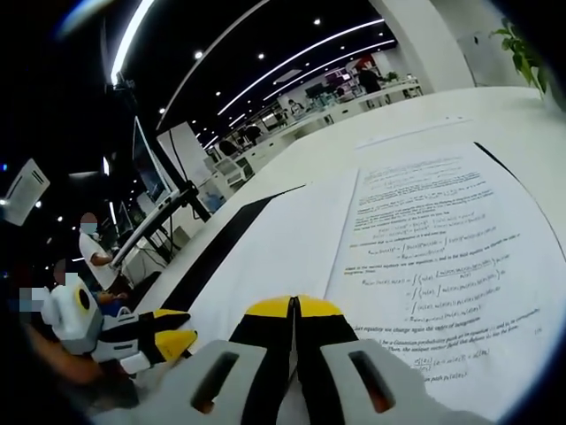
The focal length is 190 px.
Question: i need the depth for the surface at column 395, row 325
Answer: 7.5 cm

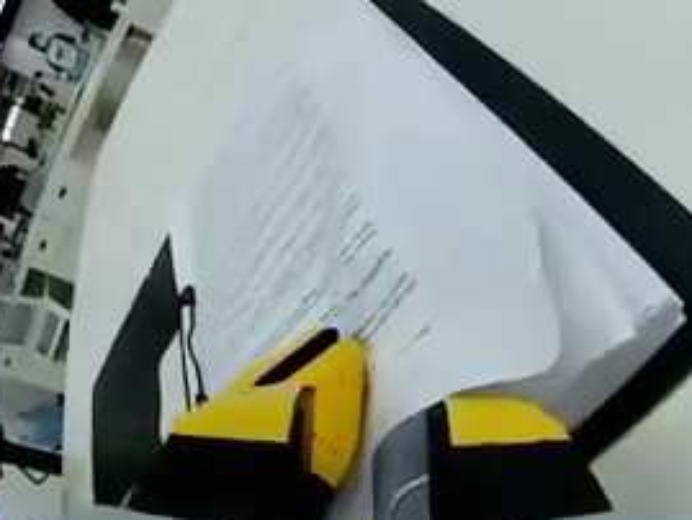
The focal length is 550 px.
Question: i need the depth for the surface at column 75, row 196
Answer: 248.2 cm

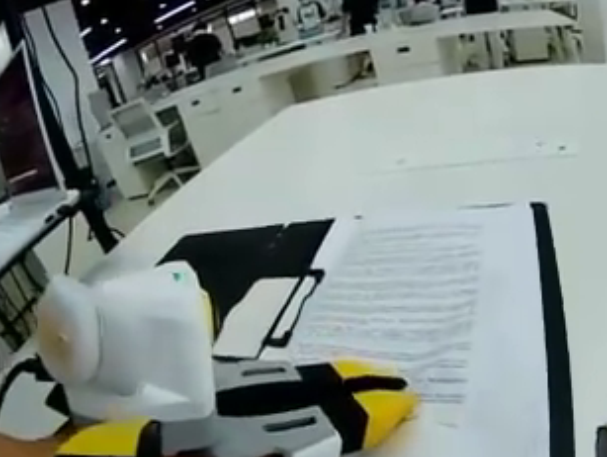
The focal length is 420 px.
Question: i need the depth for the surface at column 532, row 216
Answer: 35.4 cm

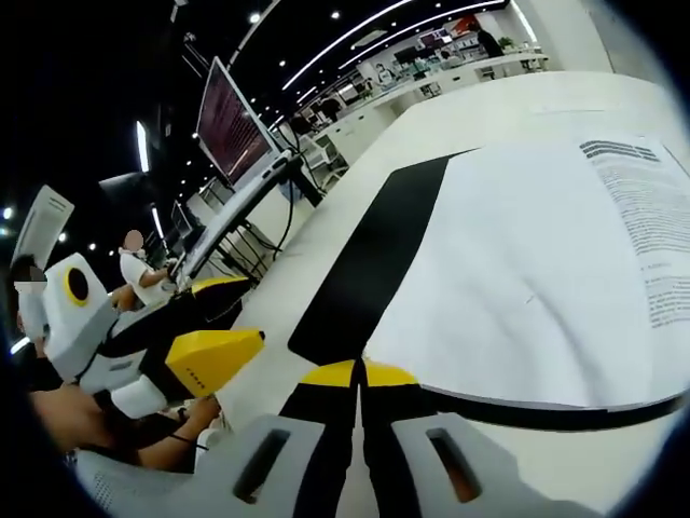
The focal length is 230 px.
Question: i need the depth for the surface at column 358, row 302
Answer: 20.4 cm

